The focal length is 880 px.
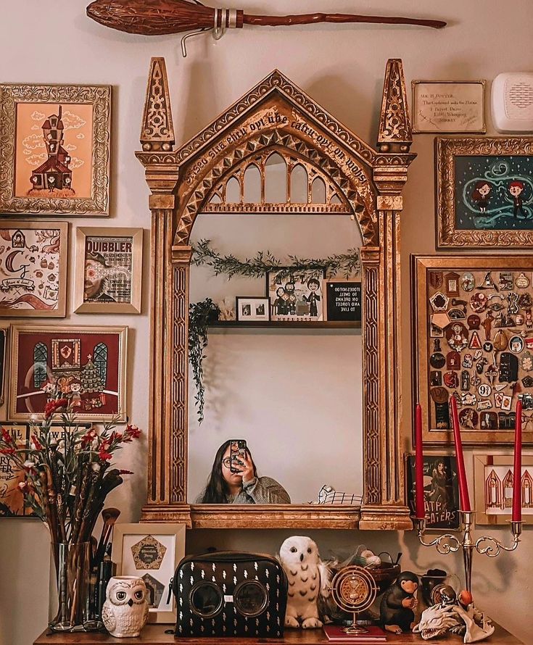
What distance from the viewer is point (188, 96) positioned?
261cm

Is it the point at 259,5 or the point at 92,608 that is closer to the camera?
the point at 92,608

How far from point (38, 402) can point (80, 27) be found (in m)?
1.12

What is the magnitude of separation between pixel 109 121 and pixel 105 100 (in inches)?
2.5

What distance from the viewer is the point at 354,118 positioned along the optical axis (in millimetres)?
2611

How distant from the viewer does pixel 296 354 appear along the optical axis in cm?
245

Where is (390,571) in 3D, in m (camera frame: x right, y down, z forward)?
(0.32, 0.64, 2.27)

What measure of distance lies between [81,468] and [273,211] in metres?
0.87

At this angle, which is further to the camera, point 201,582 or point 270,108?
point 270,108

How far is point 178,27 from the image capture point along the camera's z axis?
2.58 m

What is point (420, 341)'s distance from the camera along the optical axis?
2.53m

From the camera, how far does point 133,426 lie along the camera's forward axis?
2500mm

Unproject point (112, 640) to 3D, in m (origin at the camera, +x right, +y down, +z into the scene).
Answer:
(-0.37, 0.76, 2.09)

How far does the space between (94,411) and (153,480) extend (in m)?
0.27

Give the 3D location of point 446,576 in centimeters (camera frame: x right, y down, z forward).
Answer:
(47, 67, 230)

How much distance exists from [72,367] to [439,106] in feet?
4.34

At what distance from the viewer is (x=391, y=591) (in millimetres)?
2203

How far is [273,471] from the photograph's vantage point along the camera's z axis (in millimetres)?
2396

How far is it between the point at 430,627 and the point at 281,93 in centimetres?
148

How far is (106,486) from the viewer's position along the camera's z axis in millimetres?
2295
